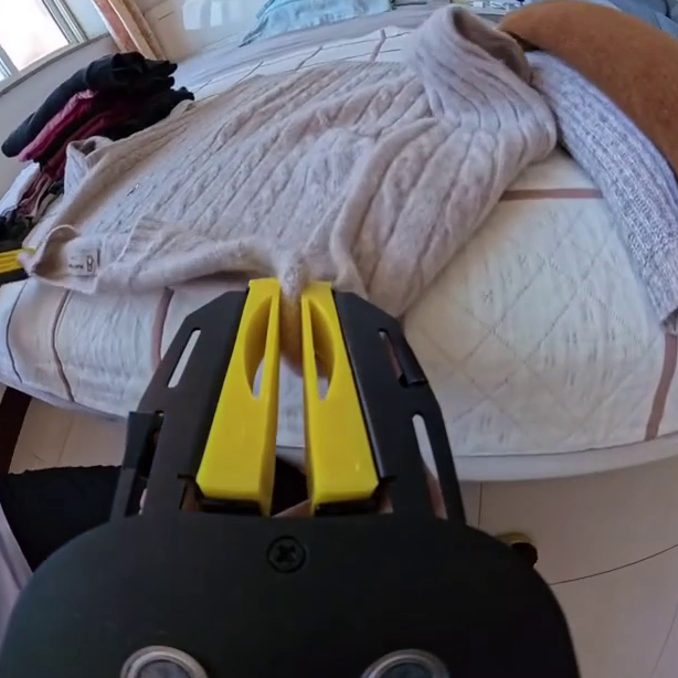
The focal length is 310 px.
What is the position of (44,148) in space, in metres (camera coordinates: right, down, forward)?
(-0.600, -0.397, 0.373)

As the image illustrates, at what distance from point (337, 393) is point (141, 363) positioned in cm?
21.1

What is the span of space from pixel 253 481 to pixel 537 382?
166mm

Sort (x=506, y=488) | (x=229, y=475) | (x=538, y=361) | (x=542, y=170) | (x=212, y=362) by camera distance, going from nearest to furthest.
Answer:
(x=229, y=475)
(x=212, y=362)
(x=538, y=361)
(x=542, y=170)
(x=506, y=488)

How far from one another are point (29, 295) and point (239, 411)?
45.0 centimetres

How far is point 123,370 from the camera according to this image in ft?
0.744

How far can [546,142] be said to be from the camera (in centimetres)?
19.6

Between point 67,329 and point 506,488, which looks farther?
point 506,488

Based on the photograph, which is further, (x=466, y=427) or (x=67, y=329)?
(x=67, y=329)

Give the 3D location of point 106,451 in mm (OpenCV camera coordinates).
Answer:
(-754, 386, 803)

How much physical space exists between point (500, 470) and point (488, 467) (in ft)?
0.055

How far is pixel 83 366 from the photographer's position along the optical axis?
0.791 ft

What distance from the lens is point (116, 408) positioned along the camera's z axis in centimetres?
24.5

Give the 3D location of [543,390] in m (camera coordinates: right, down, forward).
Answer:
(0.120, 0.030, 0.160)

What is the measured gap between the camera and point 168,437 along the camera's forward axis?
63mm

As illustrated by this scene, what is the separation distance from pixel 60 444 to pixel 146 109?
3.950 feet

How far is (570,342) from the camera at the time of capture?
0.153m

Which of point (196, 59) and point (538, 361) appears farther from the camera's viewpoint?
point (196, 59)

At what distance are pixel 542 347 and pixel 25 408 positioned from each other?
1828 mm

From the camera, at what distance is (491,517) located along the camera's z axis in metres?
0.570

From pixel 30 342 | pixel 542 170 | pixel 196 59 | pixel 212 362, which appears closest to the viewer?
pixel 212 362

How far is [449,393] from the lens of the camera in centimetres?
17.2

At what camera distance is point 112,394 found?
0.788ft
